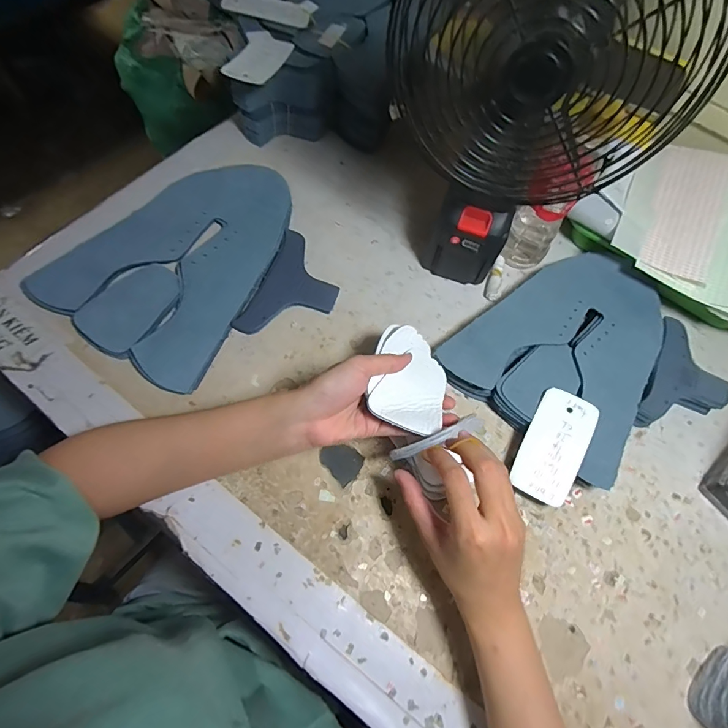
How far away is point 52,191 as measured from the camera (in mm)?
1681

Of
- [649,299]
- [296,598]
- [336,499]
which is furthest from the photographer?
[649,299]

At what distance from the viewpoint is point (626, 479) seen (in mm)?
410

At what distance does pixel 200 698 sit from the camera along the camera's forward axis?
0.246m

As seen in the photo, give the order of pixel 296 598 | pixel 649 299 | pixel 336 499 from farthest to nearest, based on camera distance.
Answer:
pixel 649 299, pixel 336 499, pixel 296 598

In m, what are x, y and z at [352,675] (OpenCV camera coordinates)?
(-0.009, 0.248, 0.330)

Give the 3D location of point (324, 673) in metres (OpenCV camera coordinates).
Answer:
(-0.031, 0.245, 0.329)

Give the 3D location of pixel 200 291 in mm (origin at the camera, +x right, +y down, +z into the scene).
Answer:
(-179, -79, 454)

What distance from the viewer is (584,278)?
18.44 inches

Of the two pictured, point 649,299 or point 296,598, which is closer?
point 296,598

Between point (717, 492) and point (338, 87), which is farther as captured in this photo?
point (338, 87)

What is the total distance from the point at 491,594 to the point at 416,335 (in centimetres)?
22.1

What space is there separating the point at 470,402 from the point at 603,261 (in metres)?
0.238

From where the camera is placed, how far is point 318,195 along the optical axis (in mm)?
528

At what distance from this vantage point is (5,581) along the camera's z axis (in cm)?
25.1

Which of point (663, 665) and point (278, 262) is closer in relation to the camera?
point (663, 665)

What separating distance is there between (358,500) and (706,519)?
1.102ft

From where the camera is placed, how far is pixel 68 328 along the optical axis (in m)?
0.428

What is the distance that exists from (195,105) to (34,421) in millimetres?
813

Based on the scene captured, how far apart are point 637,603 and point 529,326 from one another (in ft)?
0.882

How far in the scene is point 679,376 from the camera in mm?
426

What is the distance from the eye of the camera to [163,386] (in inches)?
16.21

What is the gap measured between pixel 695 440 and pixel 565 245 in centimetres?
26.9
